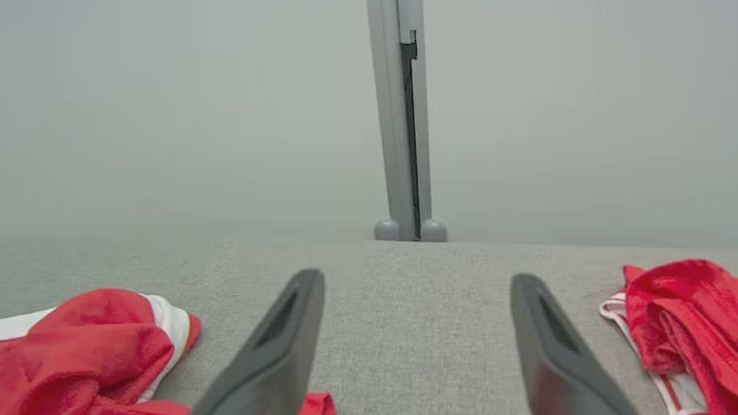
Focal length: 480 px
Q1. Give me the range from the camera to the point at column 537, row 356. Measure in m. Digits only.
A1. 0.081

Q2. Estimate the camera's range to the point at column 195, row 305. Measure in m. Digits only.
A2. 0.354

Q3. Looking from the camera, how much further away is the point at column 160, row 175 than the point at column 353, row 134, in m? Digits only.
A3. 0.127

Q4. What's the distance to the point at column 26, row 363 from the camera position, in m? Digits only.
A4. 0.229

